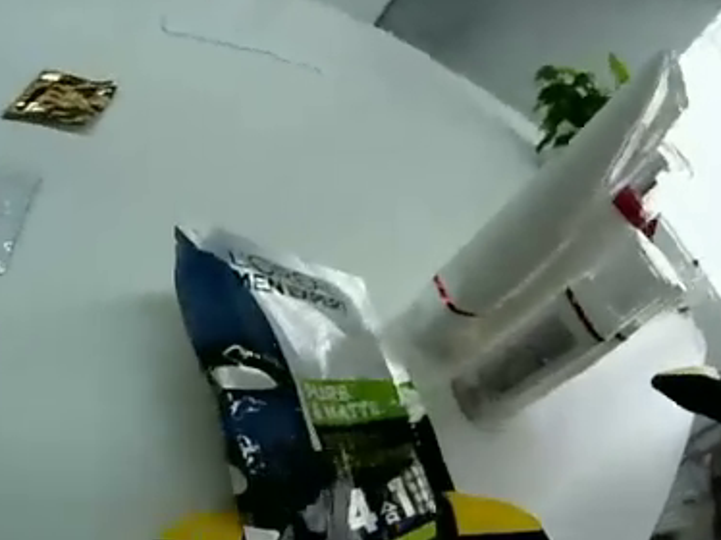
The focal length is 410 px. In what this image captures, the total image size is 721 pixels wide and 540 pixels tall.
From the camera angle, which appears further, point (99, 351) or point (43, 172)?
point (43, 172)

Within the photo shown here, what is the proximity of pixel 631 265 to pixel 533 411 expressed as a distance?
132mm

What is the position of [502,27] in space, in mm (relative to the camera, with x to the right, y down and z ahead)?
(1028, -1779, 2472)

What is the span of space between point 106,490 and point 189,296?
0.068 meters

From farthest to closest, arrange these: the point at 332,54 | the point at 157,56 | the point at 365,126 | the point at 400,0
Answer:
the point at 400,0, the point at 332,54, the point at 365,126, the point at 157,56

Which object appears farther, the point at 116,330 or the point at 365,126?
the point at 365,126

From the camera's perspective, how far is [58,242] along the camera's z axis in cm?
13.7

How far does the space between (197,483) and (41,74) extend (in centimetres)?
28.1

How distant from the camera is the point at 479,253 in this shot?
0.183 m

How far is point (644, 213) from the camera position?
0.176m

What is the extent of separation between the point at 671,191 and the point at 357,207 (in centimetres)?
237.6

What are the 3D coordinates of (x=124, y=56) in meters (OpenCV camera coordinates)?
(-0.188, -0.180, 0.260)

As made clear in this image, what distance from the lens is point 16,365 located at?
3.90 inches

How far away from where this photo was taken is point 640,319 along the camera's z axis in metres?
0.166

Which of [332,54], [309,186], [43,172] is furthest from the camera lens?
[332,54]

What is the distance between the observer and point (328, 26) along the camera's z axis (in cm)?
68.9

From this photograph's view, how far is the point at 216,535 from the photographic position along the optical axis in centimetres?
7.5

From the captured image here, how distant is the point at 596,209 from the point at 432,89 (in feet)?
2.175

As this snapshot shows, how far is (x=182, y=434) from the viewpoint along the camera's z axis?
12.0 cm

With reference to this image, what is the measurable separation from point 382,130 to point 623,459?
1.273 ft

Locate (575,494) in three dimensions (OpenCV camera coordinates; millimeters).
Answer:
(139, 138, 204)

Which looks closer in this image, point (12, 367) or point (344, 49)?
point (12, 367)

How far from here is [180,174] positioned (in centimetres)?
20.4
